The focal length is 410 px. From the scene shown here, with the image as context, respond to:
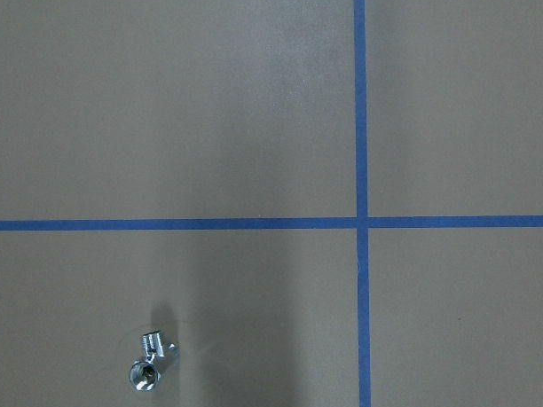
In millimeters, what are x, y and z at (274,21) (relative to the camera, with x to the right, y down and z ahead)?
(3, -172, 389)

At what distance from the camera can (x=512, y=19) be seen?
367mm

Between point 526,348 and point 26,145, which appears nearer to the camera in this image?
point 526,348

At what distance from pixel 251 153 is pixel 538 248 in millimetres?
268

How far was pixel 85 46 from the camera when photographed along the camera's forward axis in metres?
0.406

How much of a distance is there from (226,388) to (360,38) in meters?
0.347

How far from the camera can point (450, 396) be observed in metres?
0.356

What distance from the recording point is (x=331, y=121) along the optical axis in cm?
37.9

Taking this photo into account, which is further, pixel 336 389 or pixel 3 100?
pixel 3 100

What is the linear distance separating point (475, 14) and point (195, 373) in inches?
16.43

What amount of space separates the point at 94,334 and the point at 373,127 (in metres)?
0.328

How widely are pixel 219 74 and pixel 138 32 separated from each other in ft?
0.301

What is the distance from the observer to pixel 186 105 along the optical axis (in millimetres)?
393

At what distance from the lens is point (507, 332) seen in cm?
35.4

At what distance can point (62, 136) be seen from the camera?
1.323 feet

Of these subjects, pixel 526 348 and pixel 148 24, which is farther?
pixel 148 24

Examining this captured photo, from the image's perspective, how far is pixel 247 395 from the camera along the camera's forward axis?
1.224 feet

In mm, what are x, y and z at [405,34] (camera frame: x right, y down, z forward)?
(123, -156, 376)

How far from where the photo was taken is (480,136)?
1.197 feet

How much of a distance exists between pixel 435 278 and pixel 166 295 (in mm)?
246

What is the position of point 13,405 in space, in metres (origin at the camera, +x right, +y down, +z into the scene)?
(-0.250, 0.196, 0.394)
